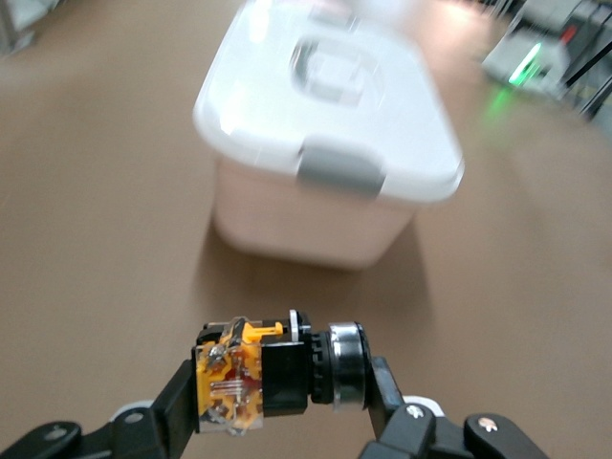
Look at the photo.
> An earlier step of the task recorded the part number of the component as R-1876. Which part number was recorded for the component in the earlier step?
Part number R-1876
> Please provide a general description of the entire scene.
A black gripper at the bottom of the view holds a black component with a yellow and transparent section and a silver ring. Beyond it, a closed storage box with a white lid and a grey latch rests on a plain brown surface. The background is blurred, and a green light glows at the upper right.
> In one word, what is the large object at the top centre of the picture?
Box
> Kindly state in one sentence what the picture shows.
The picture shows a black gripper holding a small yellow and black component in front of a lidded storage box on a brown surface.
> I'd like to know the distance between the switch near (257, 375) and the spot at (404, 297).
About 30.1cm.
